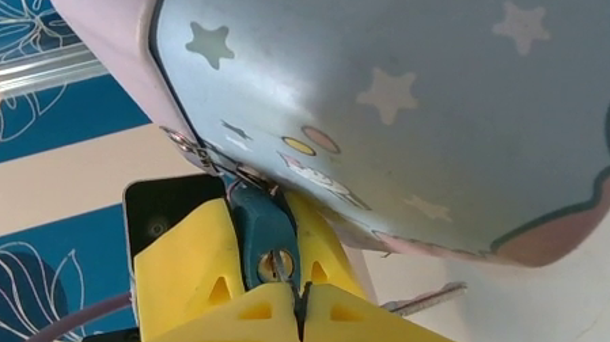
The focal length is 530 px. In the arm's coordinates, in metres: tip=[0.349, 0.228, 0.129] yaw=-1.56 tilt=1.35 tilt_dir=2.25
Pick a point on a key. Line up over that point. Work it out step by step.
Key: pixel (261, 231)
Where the gripper would land: right of the picture
Error right in the picture ≈ -0.020 m
Error up in the picture ≈ -0.013 m
Picture right, in the arm's axes = (cos(yaw), sin(yaw)) = (cos(-1.56), sin(-1.56)) = (0.011, -1.000)
Picture up, in the arm's axes = (-sin(yaw), cos(yaw)) = (1.000, 0.011)
Move = error right × picture right + error up × picture up = -0.020 × (0.011, -1.000) + (-0.013) × (1.000, 0.011) = (-0.013, 0.020) m
Goal = tip + move = (0.349, 0.228) + (-0.013, 0.020) = (0.336, 0.248) m
Length of the move = √((-0.013)² + 0.020²) = 0.024 m
Lined up before the move (within 0.02 m)? 0.024 ≥ 0.02, so no
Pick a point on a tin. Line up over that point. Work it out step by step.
Tin: pixel (409, 42)
Where the gripper would land: right of the picture
Error right in the picture ≈ -0.026 m
Error up in the picture ≈ 0.040 m
Picture right, in the arm's axes = (cos(yaw), sin(yaw)) = (cos(-1.56), sin(-1.56)) = (0.011, -1.000)
Picture up, in the arm's axes = (-sin(yaw), cos(yaw)) = (1.000, 0.011)
Move = error right × picture right + error up × picture up = -0.026 × (0.011, -1.000) + 0.040 × (1.000, 0.011) = (0.040, 0.026) m
Goal = tip + move = (0.349, 0.228) + (0.040, 0.026) = (0.389, 0.254) m
Length of the move = √(0.040² + 0.026²) = 0.048 m
Lined up before the move (within 0.02 m)? 0.048 ≥ 0.02, so no
